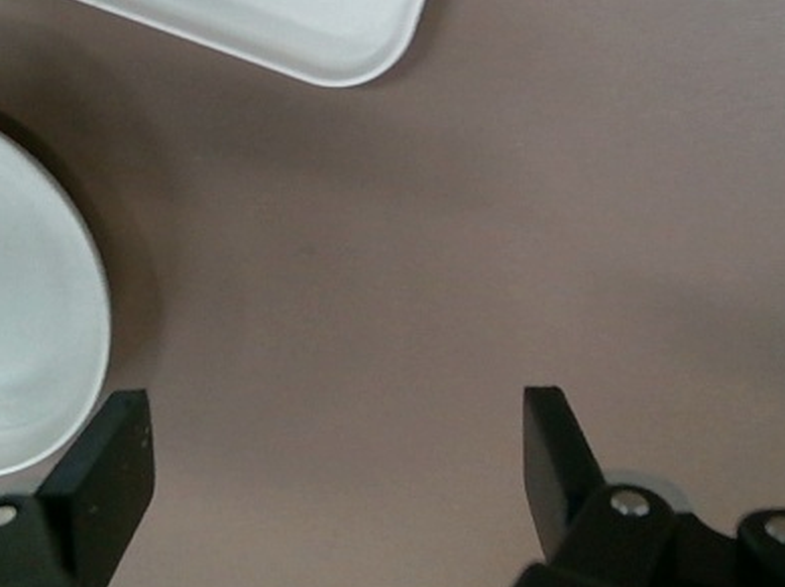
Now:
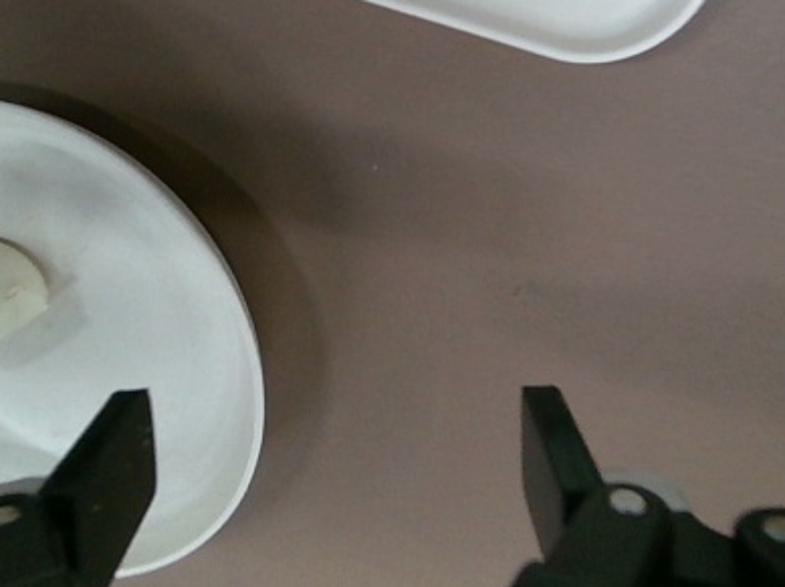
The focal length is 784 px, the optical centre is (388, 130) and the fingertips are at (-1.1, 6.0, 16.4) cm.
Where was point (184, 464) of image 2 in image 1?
[50, 387]
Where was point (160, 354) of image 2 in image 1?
[37, 301]
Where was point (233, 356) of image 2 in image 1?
[92, 303]
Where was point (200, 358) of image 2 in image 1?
[67, 304]
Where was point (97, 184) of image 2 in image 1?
out of view
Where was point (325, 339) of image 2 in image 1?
[161, 286]
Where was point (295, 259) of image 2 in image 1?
[139, 224]
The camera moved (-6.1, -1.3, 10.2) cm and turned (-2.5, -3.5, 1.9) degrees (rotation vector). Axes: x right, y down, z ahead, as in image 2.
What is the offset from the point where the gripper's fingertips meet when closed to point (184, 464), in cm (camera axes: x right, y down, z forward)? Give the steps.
Match in image 1: (50, 387)
Lens distortion: small
Without the rotation = (50, 387) rotated by (2.5, 3.5, -1.9) degrees = (117, 354)
Parallax in y = 354 − 464 = -110 px
Pixels from centre = 354 − 130 = 224 px
Depth = (focal length × move down − pixels from centre × move ahead) ÷ parallax = (784 × (-1.3) − 224 × 10.2) ÷ (-110) = (-1019.2 − 2284.8) ÷ (-110) = -3304 ÷ (-110) = 30.0 cm
Right of the camera ≈ -7.9 cm
Down from the camera ≈ 12.9 cm
From the fingertips = (right, down, depth) − fingertips = (-7.9, 12.9, 30.0) − (-1.1, 6.0, 16.4) = (-6.8, 6.9, 13.6) cm
Would closing now pinch that exact spot? no
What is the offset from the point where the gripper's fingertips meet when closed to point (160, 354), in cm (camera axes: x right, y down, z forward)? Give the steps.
Match in image 1: (37, 301)
Lens distortion: small
Without the rotation = (37, 301) rotated by (2.5, 3.5, -1.9) degrees = (101, 272)
Parallax in y = 272 − 354 = -82 px
Pixels from centre = 272 − 130 = 142 px
Depth = (focal length × move down − pixels from centre × move ahead) ÷ parallax = (784 × (-1.3) − 142 × 10.2) ÷ (-82) = (-1019.2 − 1448.4) ÷ (-82) = -2467.6 ÷ (-82) = 30.1 cm
Right of the camera = (x − centre x) × depth ÷ focal length = (160 − 388) × 30.1 ÷ 784 = -8.8 cm
Down from the camera = (y − centre y) × depth ÷ focal length = (354 − 130) × 30.1 ÷ 784 = 8.6 cm
From the fingertips = (right, down, depth) − fingertips = (-8.8, 8.6, 30.1) − (-1.1, 6.0, 16.4) = (-7.7, 2.6, 13.7) cm
Would closing now pinch that exact spot? no
